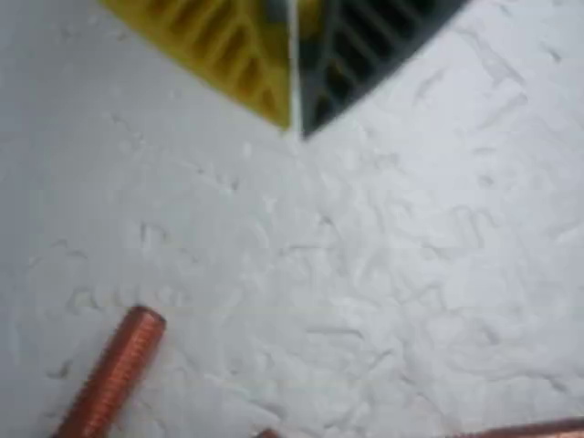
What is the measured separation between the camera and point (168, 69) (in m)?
0.18

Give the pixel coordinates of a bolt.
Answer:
[114, 374]
